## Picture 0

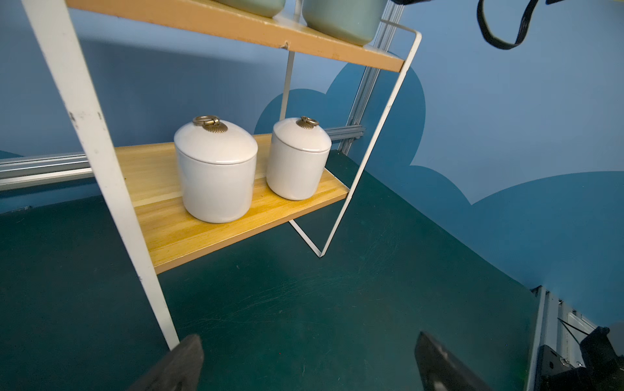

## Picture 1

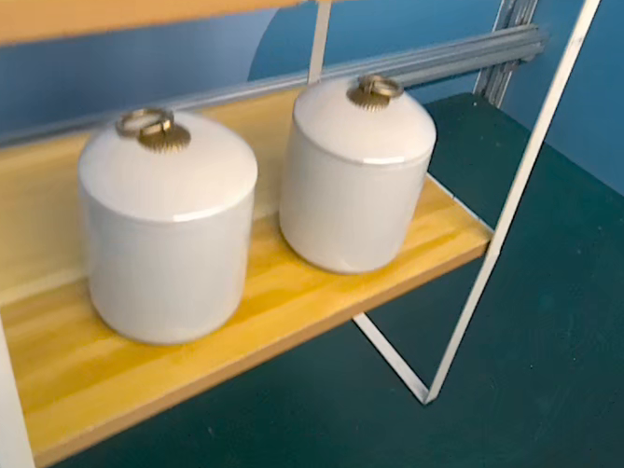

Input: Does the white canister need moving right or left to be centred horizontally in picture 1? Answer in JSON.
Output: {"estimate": "right"}
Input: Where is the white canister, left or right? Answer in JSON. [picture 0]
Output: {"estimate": "left"}
